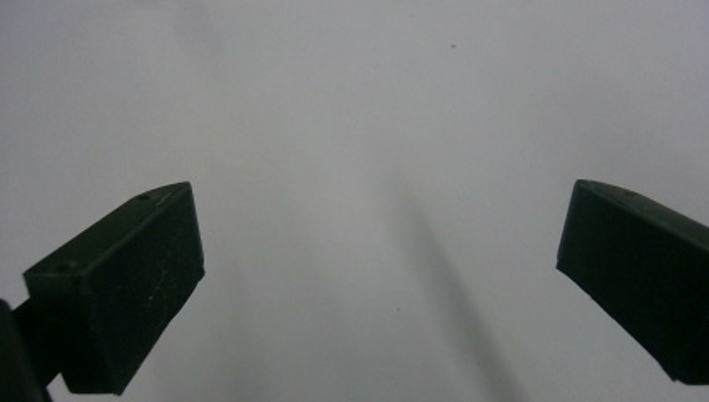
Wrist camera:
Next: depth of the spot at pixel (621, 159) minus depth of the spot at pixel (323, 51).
-4.6 centimetres.

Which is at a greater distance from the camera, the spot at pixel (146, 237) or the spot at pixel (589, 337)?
The spot at pixel (589, 337).

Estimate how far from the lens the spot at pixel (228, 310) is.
17.8 centimetres.

